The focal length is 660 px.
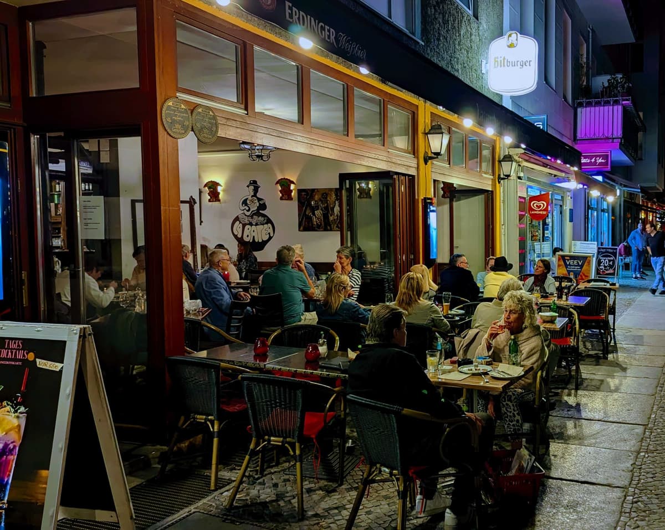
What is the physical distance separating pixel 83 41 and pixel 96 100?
68cm

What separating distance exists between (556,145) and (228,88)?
871cm

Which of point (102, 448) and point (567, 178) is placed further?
point (567, 178)

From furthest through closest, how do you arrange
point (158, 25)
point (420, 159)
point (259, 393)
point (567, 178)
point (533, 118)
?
point (567, 178) > point (533, 118) > point (420, 159) > point (158, 25) > point (259, 393)

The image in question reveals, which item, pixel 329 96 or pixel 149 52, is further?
pixel 329 96

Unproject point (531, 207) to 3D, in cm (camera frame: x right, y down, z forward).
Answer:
(478, -138, 1575)

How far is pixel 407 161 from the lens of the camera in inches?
391

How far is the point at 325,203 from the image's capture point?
14.2 m

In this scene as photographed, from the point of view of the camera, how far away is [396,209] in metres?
9.96

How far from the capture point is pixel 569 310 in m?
7.76

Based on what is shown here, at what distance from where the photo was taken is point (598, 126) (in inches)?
870

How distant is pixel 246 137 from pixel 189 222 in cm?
701

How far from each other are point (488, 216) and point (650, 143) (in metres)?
23.0

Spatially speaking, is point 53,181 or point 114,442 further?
point 53,181

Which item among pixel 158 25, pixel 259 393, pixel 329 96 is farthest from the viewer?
pixel 329 96

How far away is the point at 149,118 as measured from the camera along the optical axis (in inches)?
200

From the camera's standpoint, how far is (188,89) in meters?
5.55

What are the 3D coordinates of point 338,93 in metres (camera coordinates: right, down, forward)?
(0.07, -2.20, 8.43)

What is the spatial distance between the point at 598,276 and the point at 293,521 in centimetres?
1429

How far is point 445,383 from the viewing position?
4520mm

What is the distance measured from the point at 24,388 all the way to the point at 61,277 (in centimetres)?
240

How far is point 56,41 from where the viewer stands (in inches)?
215

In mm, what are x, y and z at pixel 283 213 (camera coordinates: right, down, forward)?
(-1095, -1151, 14656)
